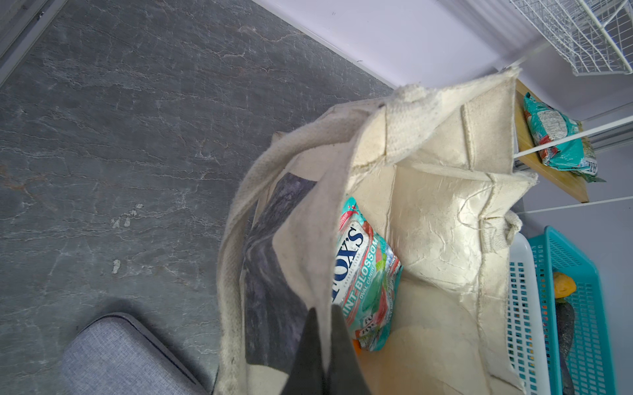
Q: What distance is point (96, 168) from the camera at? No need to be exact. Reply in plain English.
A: From the lens, point (96, 168) is about 27 cm away.
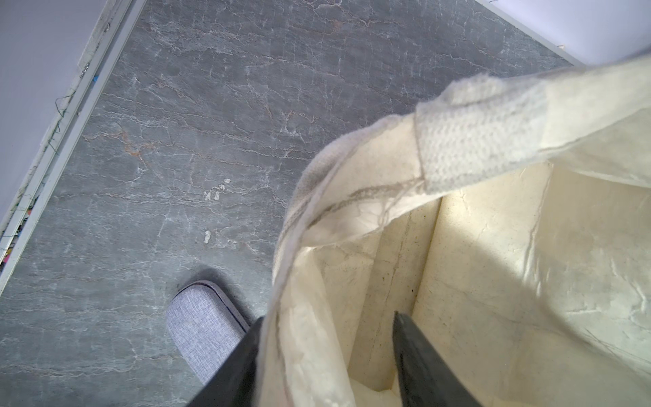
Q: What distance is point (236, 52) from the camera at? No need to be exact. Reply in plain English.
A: From the lens, point (236, 52) is about 30 cm away.
